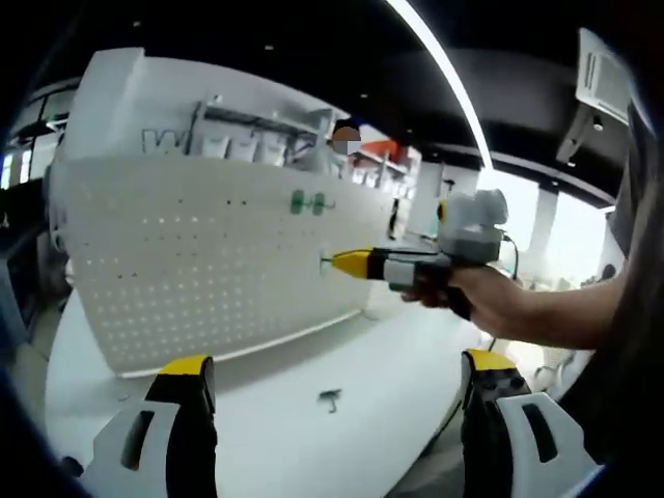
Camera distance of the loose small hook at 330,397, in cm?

~34.3 cm

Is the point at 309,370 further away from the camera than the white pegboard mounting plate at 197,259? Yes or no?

Yes

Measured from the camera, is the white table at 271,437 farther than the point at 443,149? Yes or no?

No

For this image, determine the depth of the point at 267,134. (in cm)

~253.7 cm

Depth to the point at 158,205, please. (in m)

~0.222 m

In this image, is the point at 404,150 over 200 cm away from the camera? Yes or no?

Yes

